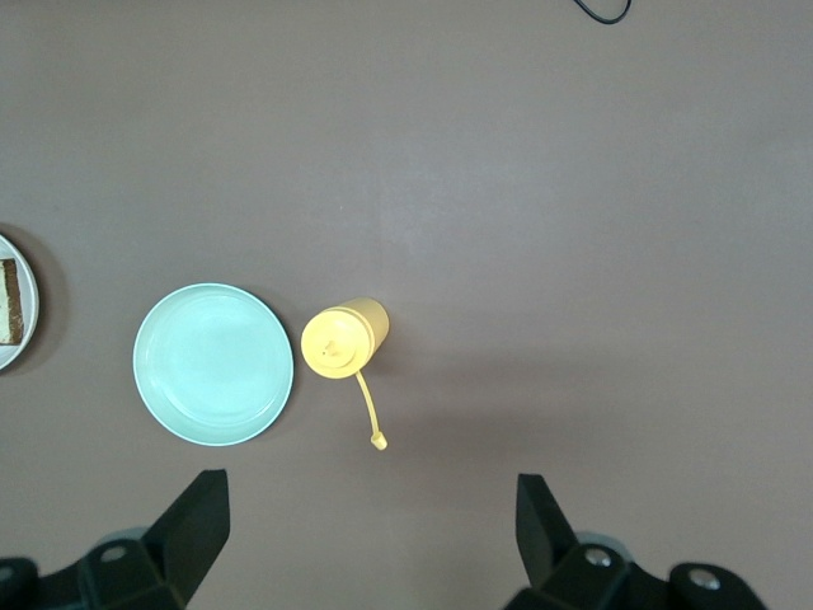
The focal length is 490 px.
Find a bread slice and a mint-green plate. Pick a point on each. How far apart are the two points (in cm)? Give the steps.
Bread slice: at (9, 289), depth: about 60.7 cm
Mint-green plate: at (212, 359), depth: about 60.5 cm
Gap in the image plane: about 27.0 cm
Depth gap = 60.7 - 60.5 = 0.2 cm
Distance = sqrt(gap in the image plane^2 + depth gap^2) = sqrt(27.0^2 + 0.2^2) = 27.0 cm
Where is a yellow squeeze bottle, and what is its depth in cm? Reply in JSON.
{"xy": [343, 337], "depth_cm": 43.1}
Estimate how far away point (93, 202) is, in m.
0.607
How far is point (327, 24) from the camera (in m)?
0.573
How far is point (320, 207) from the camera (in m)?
0.590
